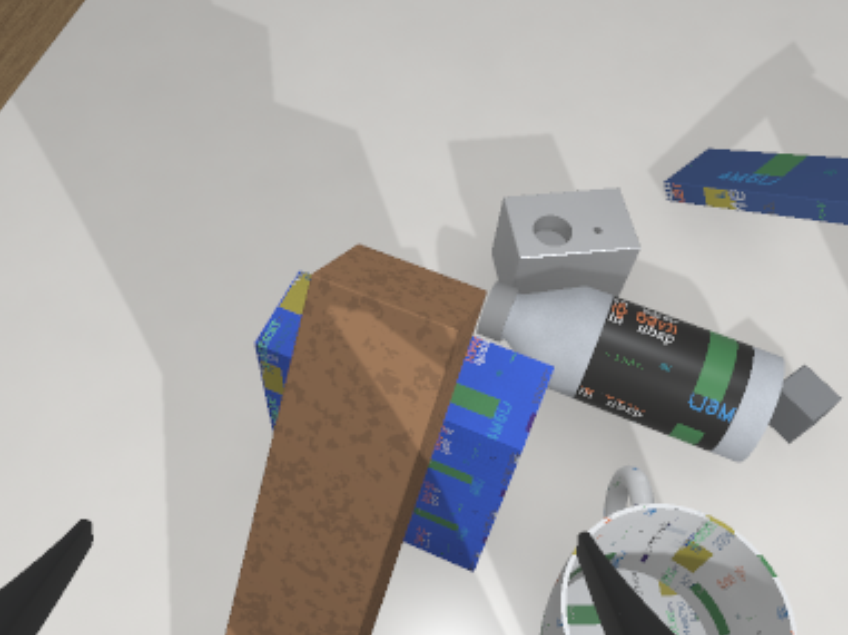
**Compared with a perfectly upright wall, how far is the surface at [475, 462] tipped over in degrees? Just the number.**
0

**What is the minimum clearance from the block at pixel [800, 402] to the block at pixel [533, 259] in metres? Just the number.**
0.096

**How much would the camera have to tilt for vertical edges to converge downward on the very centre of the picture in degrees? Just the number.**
34

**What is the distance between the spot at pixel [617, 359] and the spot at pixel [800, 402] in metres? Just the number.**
0.100

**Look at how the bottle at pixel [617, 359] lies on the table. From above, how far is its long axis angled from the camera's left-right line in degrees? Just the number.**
23

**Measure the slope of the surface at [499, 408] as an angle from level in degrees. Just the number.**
0

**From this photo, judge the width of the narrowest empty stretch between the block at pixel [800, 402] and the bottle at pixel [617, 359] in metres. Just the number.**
0.006

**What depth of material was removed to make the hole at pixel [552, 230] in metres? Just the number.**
0.013

